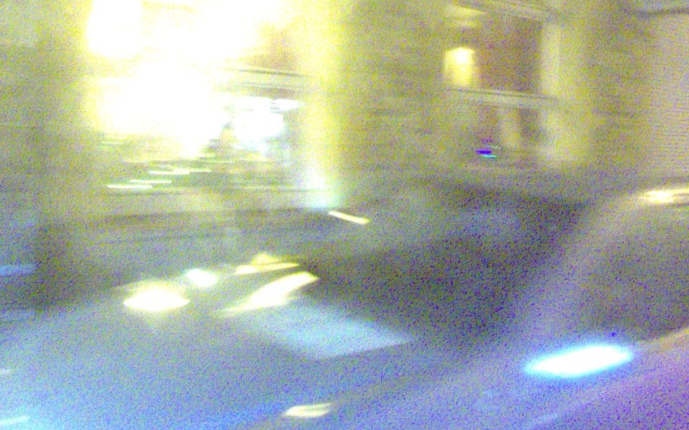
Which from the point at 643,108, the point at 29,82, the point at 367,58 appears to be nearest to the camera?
the point at 29,82

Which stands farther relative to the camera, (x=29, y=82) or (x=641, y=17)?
(x=641, y=17)

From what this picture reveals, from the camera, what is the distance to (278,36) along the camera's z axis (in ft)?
21.5

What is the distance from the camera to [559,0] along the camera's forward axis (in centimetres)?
812

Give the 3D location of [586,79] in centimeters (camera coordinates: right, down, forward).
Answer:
(267, -143, 801)

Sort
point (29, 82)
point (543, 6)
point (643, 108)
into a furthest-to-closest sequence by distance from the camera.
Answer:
point (643, 108)
point (543, 6)
point (29, 82)

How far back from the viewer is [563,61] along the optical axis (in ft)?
26.7

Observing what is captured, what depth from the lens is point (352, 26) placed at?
20.4 feet

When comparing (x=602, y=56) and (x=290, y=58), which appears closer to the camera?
(x=290, y=58)

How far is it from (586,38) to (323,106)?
3.40 m

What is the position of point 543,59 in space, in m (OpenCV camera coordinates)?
(2.31, -1.72, 8.44)

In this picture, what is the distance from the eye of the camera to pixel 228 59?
19.7ft

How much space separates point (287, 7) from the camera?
21.5 ft

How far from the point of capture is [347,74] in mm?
6256

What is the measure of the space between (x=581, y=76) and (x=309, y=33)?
333 centimetres

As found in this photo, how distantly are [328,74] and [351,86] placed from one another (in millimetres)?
210

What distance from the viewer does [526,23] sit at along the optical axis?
8.37 meters

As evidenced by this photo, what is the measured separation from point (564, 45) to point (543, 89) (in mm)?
545

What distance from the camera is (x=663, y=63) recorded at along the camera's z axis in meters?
9.35

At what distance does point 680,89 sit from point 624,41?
191 centimetres

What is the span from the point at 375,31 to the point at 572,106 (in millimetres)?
2906

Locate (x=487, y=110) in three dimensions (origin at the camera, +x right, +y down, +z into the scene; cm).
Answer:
(176, -123, 904)

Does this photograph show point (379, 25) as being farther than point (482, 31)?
No
